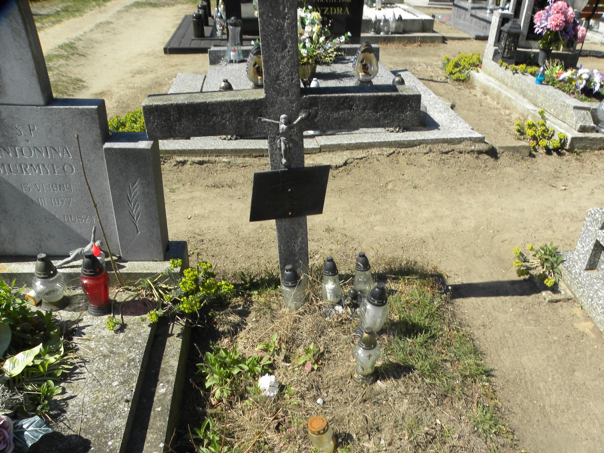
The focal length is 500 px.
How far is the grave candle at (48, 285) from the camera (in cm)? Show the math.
Endpoints: (38, 254), (63, 308)
Physical size ≈ 23.7 cm
Size in pixels = √((63 − 38)² + (308 − 254)²) = 60 px
Depth = focal length × physical size / size in pixels = 500 × 23.7 / 60 = 197.5 cm
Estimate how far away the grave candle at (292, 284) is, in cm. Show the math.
Endpoints: (288, 264), (298, 309)
Physical size ≈ 20.8 cm
Size in pixels = √((298 − 288)² + (309 − 264)²) = 46 px
Depth = focal length × physical size / size in pixels = 500 × 20.8 / 46 = 226.1 cm
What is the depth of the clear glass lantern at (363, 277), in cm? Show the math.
Endpoints: (363, 252), (363, 298)
Physical size ≈ 21.6 cm
Size in pixels = 298 − 252 = 46 px
Depth = focal length × physical size / size in pixels = 500 × 21.6 / 46 = 234.8 cm
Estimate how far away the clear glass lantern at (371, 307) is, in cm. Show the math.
Endpoints: (381, 281), (374, 331)
Physical size ≈ 21.7 cm
Size in pixels = √((381 − 374)² + (331 − 281)²) = 50 px
Depth = focal length × physical size / size in pixels = 500 × 21.7 / 50 = 217.0 cm
